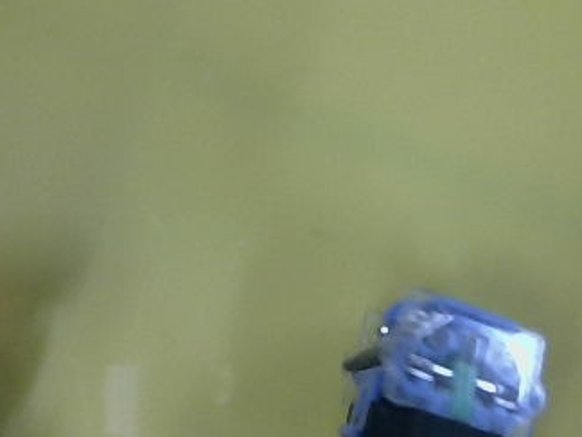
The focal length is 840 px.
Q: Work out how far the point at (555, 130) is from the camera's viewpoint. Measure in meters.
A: 0.204 meters
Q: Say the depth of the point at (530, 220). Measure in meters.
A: 0.204 meters
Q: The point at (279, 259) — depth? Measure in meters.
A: 0.200 meters
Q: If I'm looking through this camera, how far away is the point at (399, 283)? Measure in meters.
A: 0.202 meters
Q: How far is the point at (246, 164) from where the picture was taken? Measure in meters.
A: 0.199 meters
